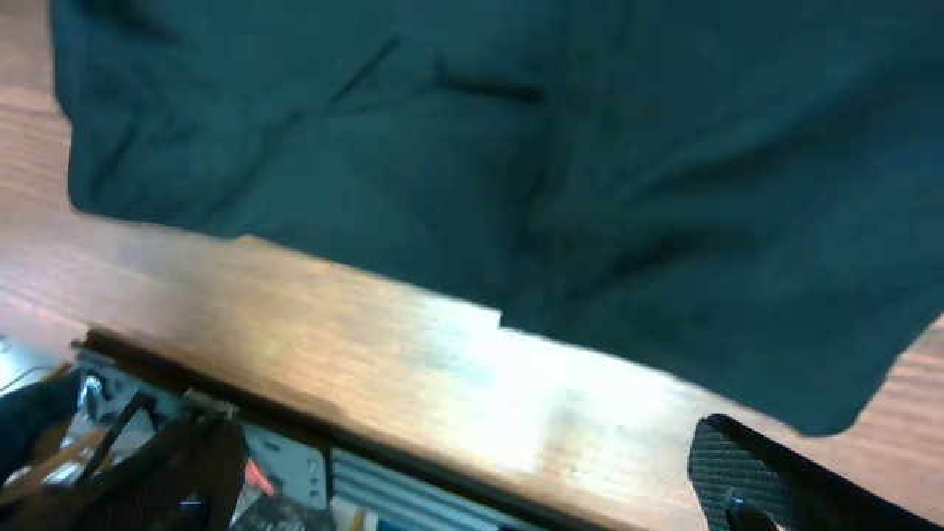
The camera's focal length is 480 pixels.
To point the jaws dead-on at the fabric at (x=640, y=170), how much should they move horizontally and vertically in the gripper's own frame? Right 7.3 cm and up 2.3 cm
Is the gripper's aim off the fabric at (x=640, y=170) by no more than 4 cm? No
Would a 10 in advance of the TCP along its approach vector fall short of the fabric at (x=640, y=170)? No
